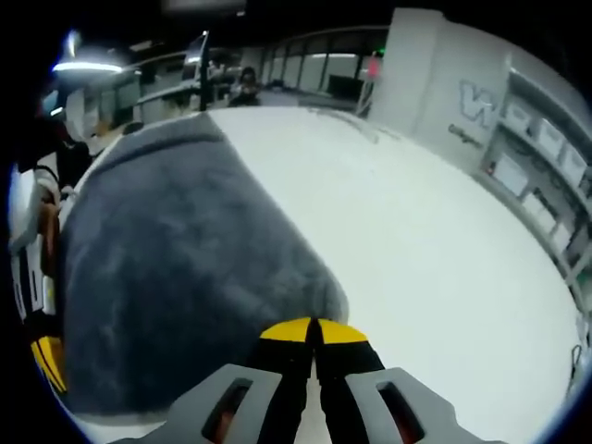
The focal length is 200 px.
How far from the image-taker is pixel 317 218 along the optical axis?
205 millimetres

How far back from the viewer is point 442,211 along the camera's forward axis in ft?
0.92

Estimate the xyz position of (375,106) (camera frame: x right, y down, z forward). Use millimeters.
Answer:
(965, -1765, 2295)

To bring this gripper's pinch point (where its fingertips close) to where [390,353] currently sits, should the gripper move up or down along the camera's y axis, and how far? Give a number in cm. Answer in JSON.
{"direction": "down", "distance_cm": 3.1}

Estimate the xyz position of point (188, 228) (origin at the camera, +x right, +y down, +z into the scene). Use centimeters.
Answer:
(-10.7, -0.1, 15.4)

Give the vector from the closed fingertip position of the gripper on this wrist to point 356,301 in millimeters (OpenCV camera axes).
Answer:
(26, -2, 11)

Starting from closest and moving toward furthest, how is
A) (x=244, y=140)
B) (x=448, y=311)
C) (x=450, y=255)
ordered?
(x=448, y=311) < (x=450, y=255) < (x=244, y=140)

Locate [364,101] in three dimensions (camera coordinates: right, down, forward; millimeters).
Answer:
(809, -1820, 2261)

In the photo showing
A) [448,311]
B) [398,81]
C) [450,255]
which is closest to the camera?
[448,311]

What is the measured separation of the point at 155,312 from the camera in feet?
0.32

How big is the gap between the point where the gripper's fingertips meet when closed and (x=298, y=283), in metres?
0.03

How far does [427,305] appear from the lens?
5.59 inches

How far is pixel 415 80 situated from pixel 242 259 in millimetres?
2860

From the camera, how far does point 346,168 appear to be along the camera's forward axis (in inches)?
12.66

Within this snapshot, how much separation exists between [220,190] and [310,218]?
10.5 cm

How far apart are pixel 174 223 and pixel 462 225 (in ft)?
1.34

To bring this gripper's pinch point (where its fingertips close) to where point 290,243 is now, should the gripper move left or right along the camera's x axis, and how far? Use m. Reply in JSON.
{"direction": "left", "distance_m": 0.025}

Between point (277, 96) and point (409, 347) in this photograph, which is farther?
point (277, 96)

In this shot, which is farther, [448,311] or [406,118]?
[406,118]

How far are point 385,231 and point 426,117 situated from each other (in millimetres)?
2662

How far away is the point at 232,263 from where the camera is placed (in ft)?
0.46

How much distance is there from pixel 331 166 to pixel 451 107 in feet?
8.33

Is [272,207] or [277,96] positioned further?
[277,96]

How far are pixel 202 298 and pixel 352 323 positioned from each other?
0.10 m

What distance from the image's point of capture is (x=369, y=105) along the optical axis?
2.34 m

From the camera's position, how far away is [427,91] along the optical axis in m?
1.66

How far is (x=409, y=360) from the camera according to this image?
0.345 ft
